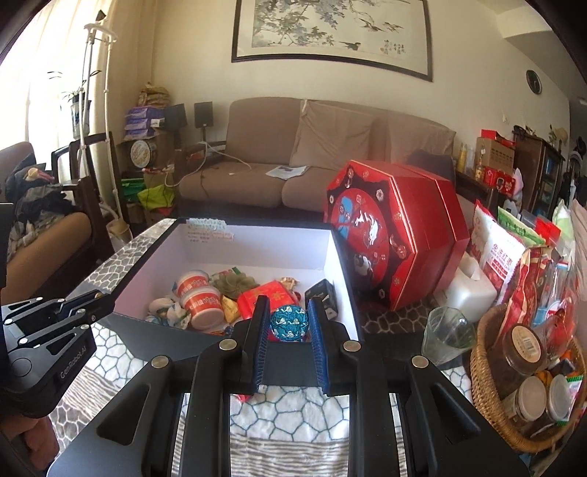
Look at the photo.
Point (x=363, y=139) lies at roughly 4.5 feet from the camera.
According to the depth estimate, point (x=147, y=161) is 4.9 feet from the camera.
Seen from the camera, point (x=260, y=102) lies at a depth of 4.7 feet.
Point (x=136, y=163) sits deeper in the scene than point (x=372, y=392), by 4.7 feet.
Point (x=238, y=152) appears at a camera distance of 5.1 feet.
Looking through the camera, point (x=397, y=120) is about 4.3 feet away.
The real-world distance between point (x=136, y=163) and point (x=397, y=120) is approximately 6.8 feet.
